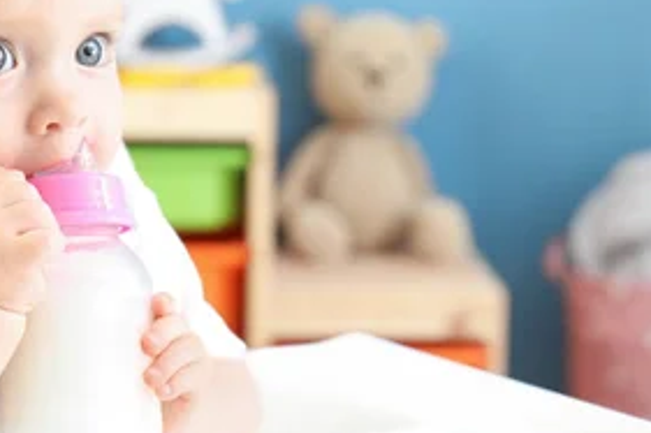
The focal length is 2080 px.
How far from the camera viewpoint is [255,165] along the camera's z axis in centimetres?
255

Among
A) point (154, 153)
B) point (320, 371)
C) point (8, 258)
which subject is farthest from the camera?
point (154, 153)

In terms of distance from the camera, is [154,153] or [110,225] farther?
[154,153]

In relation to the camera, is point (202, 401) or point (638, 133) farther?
point (638, 133)

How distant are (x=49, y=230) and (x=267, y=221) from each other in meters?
1.84

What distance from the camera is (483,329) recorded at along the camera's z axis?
8.35 ft

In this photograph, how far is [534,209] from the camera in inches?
118

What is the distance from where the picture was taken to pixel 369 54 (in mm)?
2755

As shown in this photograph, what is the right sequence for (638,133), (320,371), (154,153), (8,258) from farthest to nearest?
(638,133)
(154,153)
(320,371)
(8,258)

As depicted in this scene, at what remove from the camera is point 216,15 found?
273 centimetres

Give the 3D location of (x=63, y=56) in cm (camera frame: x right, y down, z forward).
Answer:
(-10, -6, 77)

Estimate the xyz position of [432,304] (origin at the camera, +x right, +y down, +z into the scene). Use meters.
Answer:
(0.13, 0.11, 2.55)

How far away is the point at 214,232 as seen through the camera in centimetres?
259

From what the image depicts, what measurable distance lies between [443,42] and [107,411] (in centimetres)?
213

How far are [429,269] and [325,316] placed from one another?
19 centimetres

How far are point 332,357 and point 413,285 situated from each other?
1566 mm

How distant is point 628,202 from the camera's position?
273 cm

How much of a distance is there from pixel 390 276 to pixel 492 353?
0.58 ft

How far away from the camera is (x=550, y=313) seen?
120 inches

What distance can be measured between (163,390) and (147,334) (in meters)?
0.03

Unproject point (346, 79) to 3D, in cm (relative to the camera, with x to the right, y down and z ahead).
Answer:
(3, -18, 277)

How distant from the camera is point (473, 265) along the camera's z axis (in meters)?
2.75
